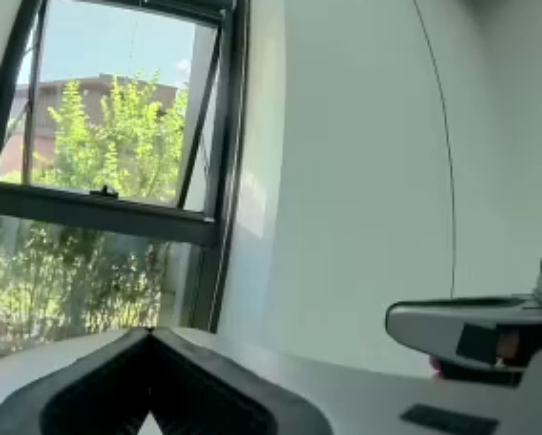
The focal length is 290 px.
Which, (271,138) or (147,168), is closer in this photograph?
(271,138)

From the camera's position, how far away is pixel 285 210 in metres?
0.71

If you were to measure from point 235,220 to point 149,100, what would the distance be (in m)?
0.54

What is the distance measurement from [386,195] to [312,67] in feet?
1.32

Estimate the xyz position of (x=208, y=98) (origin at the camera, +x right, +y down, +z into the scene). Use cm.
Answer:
(-21.1, -45.1, 103.1)

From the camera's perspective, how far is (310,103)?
74.0cm

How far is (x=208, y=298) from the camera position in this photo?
87.5 centimetres

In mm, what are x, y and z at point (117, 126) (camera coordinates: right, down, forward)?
(-517, -322, 875)

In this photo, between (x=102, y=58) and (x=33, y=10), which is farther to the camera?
(x=102, y=58)

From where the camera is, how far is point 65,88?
0.76 m

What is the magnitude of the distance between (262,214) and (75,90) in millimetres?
770

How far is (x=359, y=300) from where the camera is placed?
0.83 m

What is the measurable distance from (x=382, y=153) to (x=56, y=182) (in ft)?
3.39

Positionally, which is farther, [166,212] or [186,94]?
[186,94]

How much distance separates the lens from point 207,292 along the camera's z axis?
89.2cm

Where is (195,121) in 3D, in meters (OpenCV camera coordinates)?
(-0.262, -0.360, 1.019)

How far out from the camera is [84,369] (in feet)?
0.21

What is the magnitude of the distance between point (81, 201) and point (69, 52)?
582mm

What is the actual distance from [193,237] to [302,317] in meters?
0.38

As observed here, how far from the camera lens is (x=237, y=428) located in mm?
71

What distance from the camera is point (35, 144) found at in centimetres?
73.5
